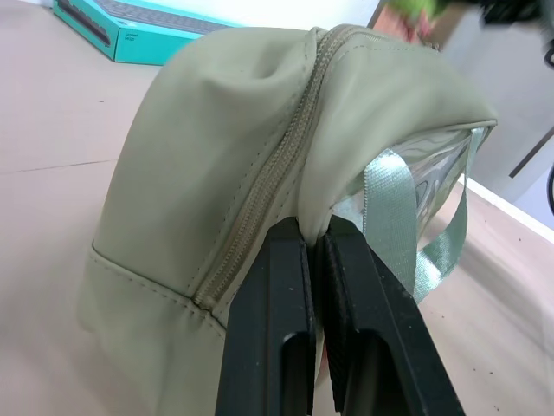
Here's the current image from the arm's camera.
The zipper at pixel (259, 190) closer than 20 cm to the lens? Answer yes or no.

yes

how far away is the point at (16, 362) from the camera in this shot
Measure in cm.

13 cm

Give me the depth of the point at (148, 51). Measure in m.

0.45 m

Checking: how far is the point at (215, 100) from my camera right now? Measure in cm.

10 cm

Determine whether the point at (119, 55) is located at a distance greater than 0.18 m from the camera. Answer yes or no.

yes

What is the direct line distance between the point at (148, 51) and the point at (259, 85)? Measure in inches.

17 in

